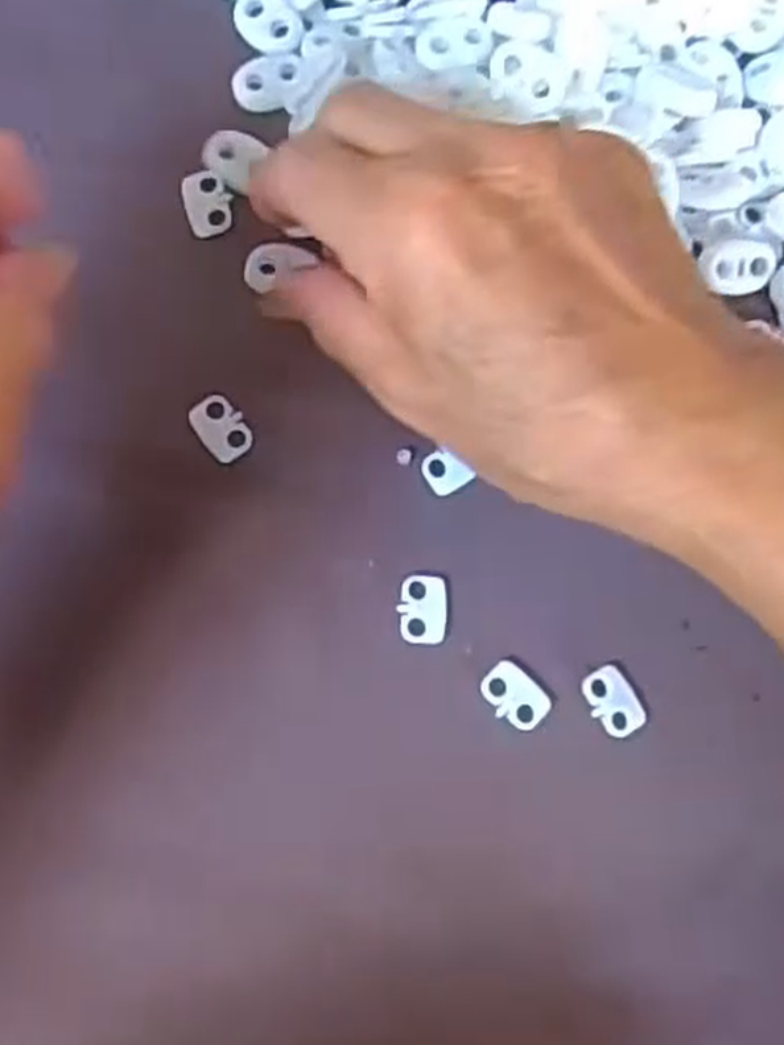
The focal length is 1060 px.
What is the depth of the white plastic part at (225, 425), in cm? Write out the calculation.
Edge pixels: (202, 399), (240, 459)
True span: about 2.0 cm
Span in pixels = sqrt((240 - 202)^2 + (459 - 399)^2) = 71 px
Depth = focal length * true span / span in pixels = 1060 * 2.0 / 71 = 29.9 cm
